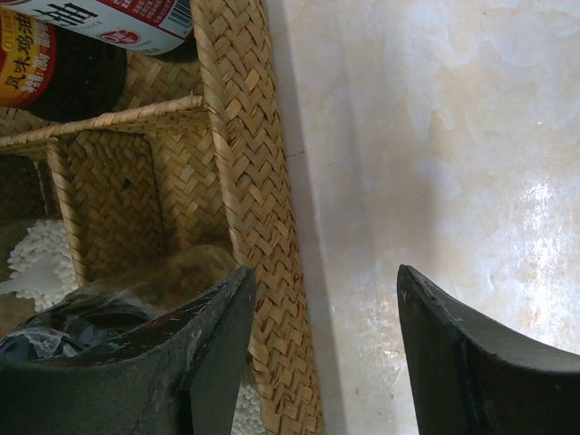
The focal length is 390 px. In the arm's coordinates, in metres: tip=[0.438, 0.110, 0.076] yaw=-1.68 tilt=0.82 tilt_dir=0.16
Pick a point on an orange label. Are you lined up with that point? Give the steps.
Orange label: pixel (4, 41)
Where the gripper would land, going straight down: (357, 250)
Error right in the picture ≈ -0.127 m
Error up in the picture ≈ 0.090 m
Picture right, in the arm's axes = (cos(yaw), sin(yaw)) = (cos(-1.68), sin(-1.68)) = (-0.109, -0.994)
Picture up, in the arm's axes = (-sin(yaw), cos(yaw)) = (0.994, -0.109)
Move = error right × picture right + error up × picture up = -0.127 × (-0.109, -0.994) + 0.090 × (0.994, -0.109) = (0.103, 0.116) m
Goal = tip + move = (0.438, 0.110) + (0.103, 0.116) = (0.541, 0.226) m
Distance to move = √(0.103² + 0.116²) = 0.155 m
Lined up (within 0.02 m)? 0.155 ≥ 0.02, so no
